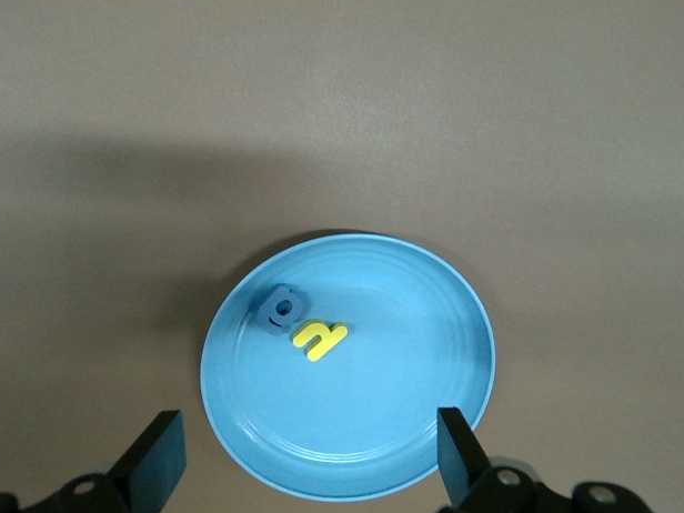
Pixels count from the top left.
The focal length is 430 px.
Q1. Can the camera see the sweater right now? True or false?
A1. false

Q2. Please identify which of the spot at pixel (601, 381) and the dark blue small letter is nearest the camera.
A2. the dark blue small letter

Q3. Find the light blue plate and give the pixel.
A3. (426, 358)

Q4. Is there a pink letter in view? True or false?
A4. false

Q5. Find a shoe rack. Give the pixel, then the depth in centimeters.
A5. shoe rack not found

